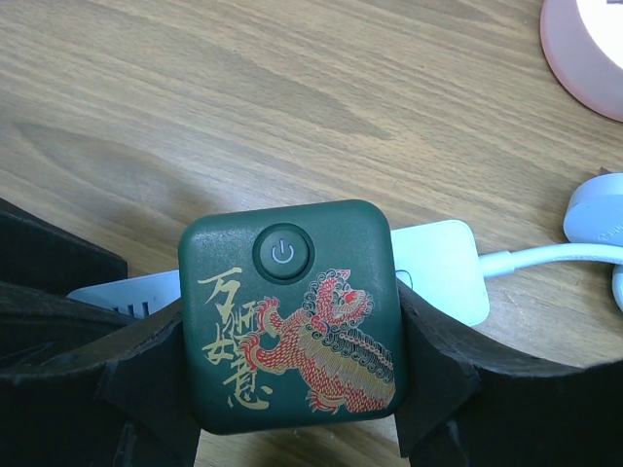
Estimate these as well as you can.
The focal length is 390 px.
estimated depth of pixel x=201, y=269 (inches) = 3.9
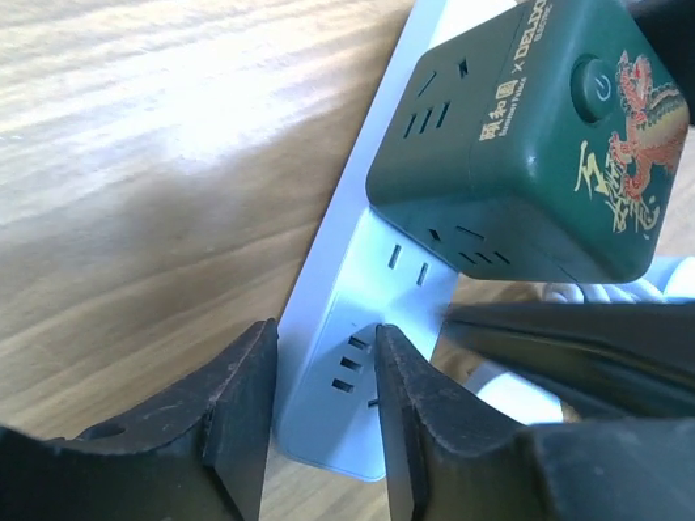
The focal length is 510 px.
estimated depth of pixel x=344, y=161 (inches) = 7.2
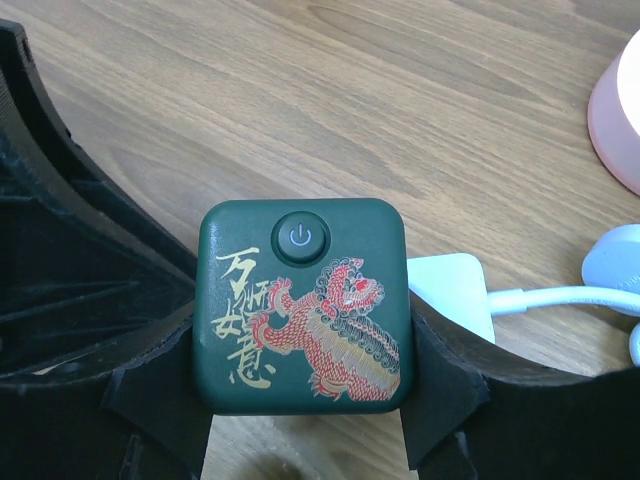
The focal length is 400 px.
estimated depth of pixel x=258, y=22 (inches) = 10.2
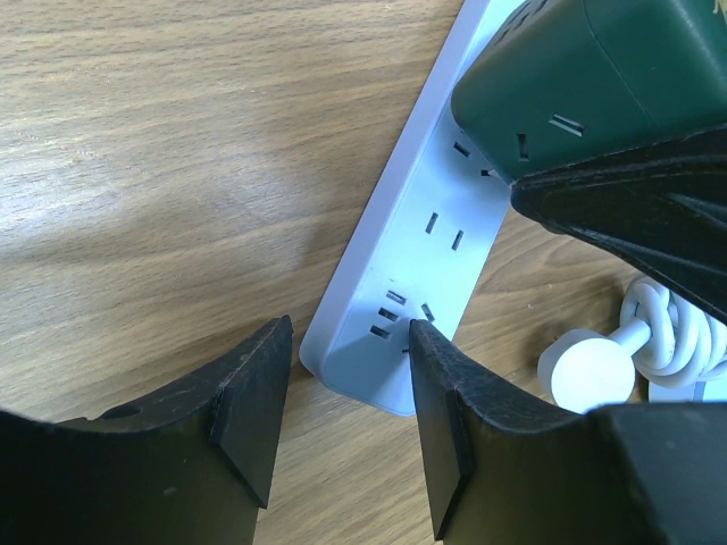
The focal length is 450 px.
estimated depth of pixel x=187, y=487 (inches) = 2.6
